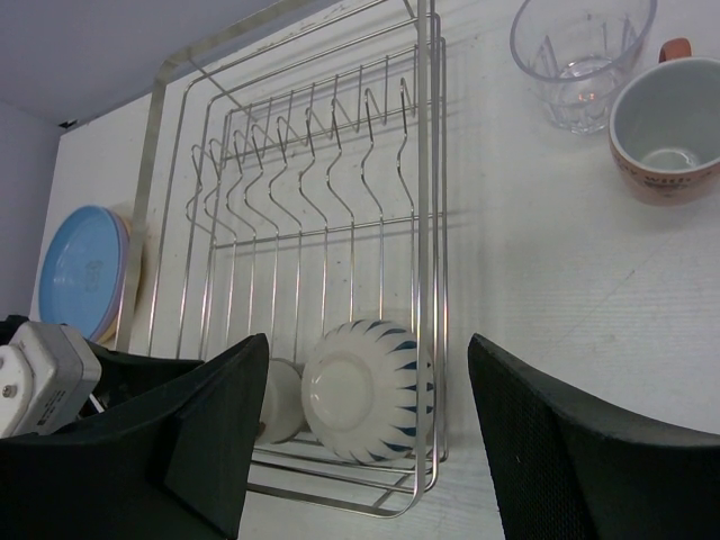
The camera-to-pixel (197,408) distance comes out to 8.4 cm.
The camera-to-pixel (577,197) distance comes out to 33.9 cm.
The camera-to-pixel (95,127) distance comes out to 74.5 cm.
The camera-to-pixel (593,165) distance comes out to 33.8 cm.
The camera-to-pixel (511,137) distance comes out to 37.5 cm.
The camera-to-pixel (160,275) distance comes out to 57.8 cm.
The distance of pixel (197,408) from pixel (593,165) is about 34.5 cm.
